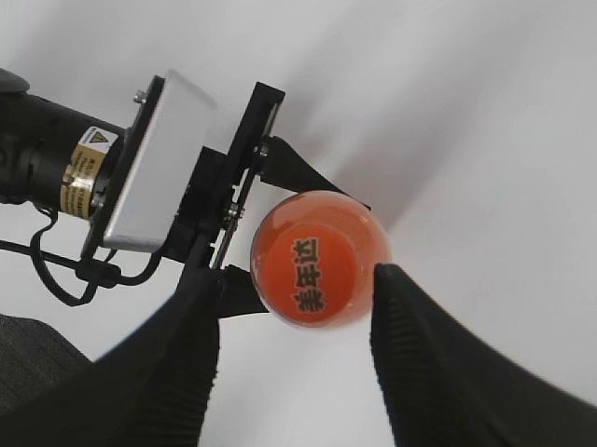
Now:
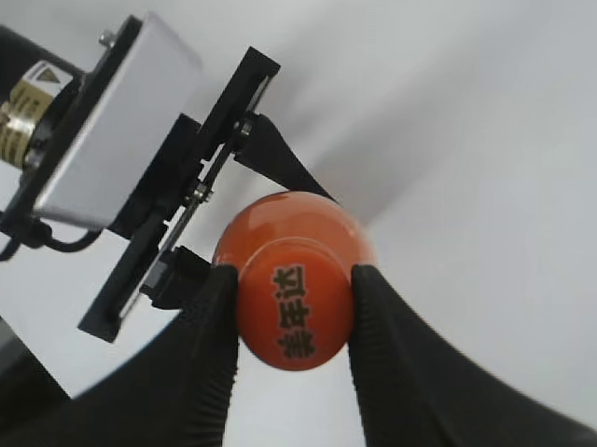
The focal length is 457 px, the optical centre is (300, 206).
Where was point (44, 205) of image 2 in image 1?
[111, 234]
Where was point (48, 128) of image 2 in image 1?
[105, 178]
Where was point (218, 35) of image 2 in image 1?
[232, 80]
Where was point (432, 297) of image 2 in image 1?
[468, 281]
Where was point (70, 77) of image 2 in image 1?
[115, 136]
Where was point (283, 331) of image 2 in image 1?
[298, 289]
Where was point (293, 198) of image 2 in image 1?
[308, 196]
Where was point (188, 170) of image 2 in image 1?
[220, 193]
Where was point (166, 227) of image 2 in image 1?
[212, 249]
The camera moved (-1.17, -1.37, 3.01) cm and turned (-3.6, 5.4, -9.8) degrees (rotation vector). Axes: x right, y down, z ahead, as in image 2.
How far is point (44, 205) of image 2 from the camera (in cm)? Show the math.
Same point in image 1: (111, 234)
Lens distortion: small
With the camera's turn undone = (111, 234) rotated by (3.6, -5.4, 9.8) degrees = (59, 168)
Shift in y = 168 - 205 = -37 px
Pixels from centre = 168 - 206 = -38 px
Depth = (focal length × move down - pixels from centre × move ahead) / shift = (457 × (-1.37) - (-38) × 3.01) / (-37) = (-626.09 - (-114.38)) / (-37) = -511.71 / (-37) = 13.8 cm
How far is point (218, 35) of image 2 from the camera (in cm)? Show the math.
Same point in image 1: (232, 80)
Lens distortion: small
With the camera's turn undone = (232, 80) rotated by (3.6, -5.4, 9.8) degrees = (212, 32)
Shift in x = 212 - 218 = -6 px, too small to triangulate
Depth by eye ≈ 34.4 cm
